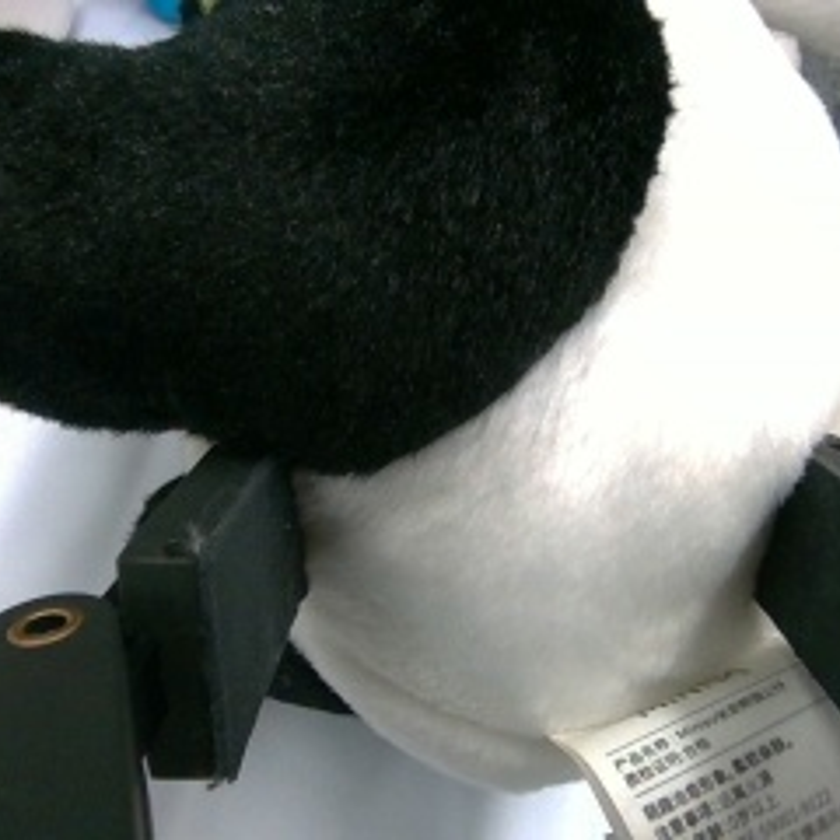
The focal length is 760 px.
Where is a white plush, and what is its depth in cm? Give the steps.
Location: (530, 561)
Edges: (392, 740), (834, 145)
Apparent size = sqrt((834 - 392)**2 + (740 - 145)**2) = 741 px
Physical size ~ 10.7 cm
Distance = focal length * physical size / apparent size = 760 * 10.7 / 741 = 11.0 cm
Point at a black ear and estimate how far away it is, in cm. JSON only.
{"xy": [257, 232], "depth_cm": 8.3}
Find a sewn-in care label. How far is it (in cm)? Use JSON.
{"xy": [743, 761], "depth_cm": 8.9}
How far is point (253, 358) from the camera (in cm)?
7.3
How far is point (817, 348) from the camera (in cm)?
9.8
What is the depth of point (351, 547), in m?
0.09
